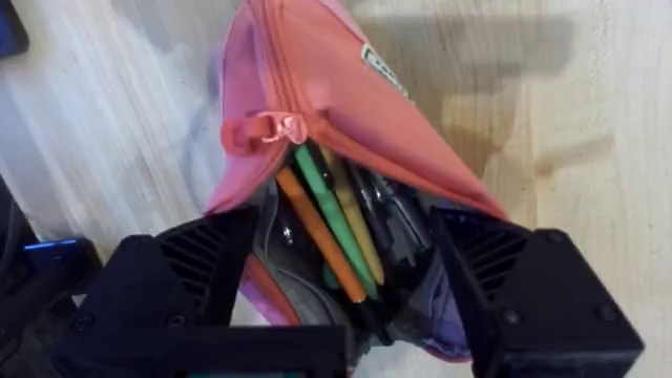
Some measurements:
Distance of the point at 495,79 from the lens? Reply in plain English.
The camera is separated from the point at 495,79 by 22 cm.
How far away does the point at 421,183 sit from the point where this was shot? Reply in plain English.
The point at 421,183 is at a depth of 18 cm.
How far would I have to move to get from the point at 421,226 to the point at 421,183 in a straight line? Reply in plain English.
Straight-line distance, the point at 421,226 to the point at 421,183: 5 cm.
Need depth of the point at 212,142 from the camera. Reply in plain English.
From where the picture was taken, the point at 212,142 is about 25 cm away.
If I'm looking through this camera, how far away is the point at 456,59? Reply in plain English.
The point at 456,59 appears at a camera distance of 22 cm.
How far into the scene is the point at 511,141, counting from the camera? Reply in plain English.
The point at 511,141 sits 24 cm from the camera.
